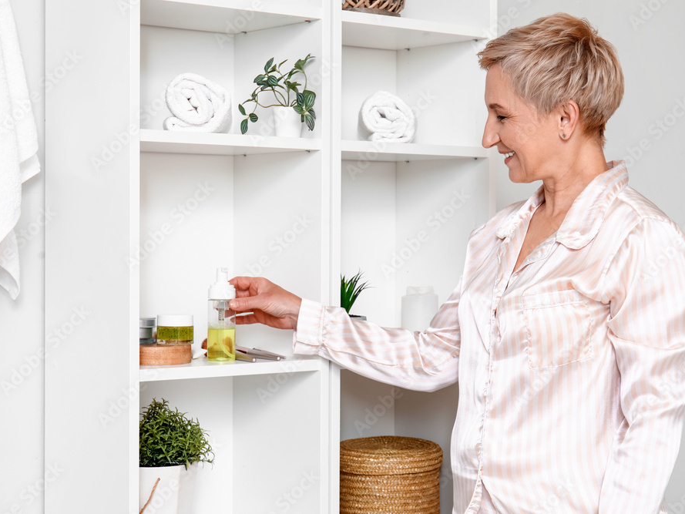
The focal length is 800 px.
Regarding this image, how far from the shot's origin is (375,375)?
1547 mm

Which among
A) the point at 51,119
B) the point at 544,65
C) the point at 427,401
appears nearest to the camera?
the point at 544,65

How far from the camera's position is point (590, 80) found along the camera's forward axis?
1.30 meters

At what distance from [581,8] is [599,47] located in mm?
719

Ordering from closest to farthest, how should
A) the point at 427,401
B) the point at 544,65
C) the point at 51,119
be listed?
the point at 544,65, the point at 51,119, the point at 427,401

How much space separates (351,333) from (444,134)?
0.59 meters

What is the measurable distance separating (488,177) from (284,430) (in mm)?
698

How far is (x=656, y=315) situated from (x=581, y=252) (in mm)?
159

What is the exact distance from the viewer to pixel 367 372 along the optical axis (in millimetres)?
1537

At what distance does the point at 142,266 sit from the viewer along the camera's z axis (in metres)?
1.68

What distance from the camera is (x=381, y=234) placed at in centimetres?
199

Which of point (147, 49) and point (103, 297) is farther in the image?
point (147, 49)

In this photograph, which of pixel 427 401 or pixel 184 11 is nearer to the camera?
pixel 184 11

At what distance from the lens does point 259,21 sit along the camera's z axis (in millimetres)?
1579

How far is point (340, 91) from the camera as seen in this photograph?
1514 mm

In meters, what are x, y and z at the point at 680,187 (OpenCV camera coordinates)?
(0.76, -0.16, 1.79)

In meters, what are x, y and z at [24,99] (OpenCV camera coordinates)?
(-0.59, -0.29, 1.49)

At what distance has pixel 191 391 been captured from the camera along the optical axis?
1.74 m

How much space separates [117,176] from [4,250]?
1.08 feet

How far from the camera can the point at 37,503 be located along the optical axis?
164 centimetres

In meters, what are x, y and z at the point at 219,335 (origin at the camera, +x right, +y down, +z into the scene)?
(-0.22, 0.14, 1.46)

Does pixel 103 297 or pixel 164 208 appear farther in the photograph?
pixel 164 208

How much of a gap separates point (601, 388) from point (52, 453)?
107cm
